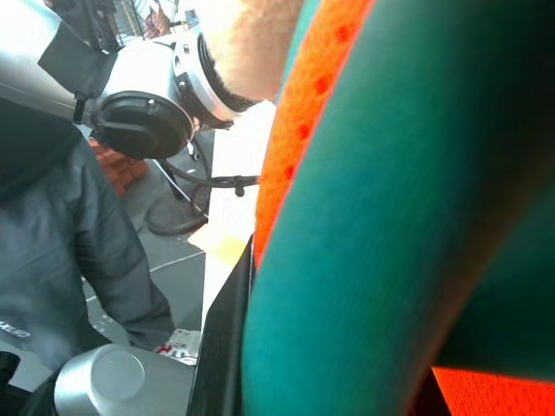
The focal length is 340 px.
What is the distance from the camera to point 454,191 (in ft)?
0.173

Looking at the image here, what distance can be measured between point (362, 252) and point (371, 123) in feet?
0.068

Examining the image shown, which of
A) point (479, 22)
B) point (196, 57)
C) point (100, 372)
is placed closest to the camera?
point (479, 22)

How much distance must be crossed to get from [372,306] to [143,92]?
8.69 inches

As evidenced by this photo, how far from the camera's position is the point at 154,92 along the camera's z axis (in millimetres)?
229

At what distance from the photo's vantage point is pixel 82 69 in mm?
239

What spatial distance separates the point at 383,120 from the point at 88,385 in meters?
0.354

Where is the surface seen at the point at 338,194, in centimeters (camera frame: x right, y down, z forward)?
(1.1, -0.2, 5.6)

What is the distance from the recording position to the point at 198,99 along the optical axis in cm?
23.4

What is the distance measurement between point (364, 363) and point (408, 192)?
0.030 m

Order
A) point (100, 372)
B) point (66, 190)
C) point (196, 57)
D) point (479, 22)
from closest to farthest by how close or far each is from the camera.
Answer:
1. point (479, 22)
2. point (196, 57)
3. point (100, 372)
4. point (66, 190)

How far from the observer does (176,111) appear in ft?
0.778

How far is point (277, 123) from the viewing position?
0.211ft

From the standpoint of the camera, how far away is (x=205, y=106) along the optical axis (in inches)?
9.34

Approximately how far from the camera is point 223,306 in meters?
0.073

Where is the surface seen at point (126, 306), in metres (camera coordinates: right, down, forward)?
(-0.380, 0.257, 0.883)

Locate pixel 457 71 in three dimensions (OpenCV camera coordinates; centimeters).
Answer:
(2.7, -2.0, 4.9)

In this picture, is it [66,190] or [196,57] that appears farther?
[66,190]

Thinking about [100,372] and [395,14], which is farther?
[100,372]

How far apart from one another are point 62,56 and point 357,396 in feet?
0.901

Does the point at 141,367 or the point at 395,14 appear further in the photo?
the point at 141,367

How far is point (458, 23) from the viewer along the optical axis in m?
0.048

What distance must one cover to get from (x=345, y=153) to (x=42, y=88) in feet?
0.855
